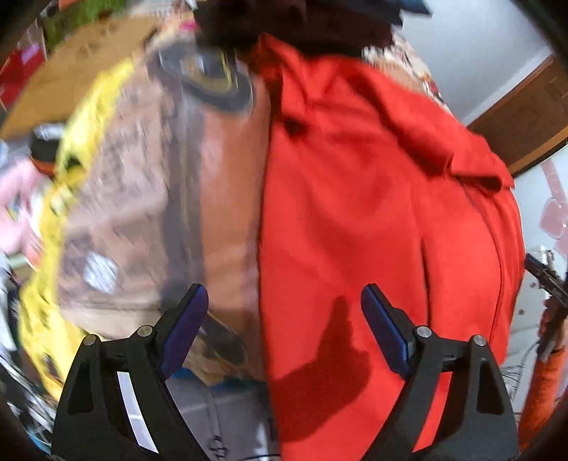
Please report the distance between the lens and pixel (189, 264). A rough figure will do. 151 millimetres
Please report the distance between the lens and pixel (400, 171). A rough figure will do. 181 millimetres
Please report the distance between the lens and the large red zip jacket at (373, 213). A rough figure will do. 163 millimetres
Please report the distance between the lens and the printed bedspread at (149, 184). A rough figure will do. 151 millimetres
Please report the distance between the lens and pixel (377, 305). A rough figure will do. 95 millimetres
Please report the distance between the lens and pixel (432, 129). A rough figure will do. 186 millimetres
Camera distance of pixel (208, 240)? A rough figure will do. 158 millimetres
How much distance separates the camera from pixel (295, 375)? A rough figure will do. 123 millimetres
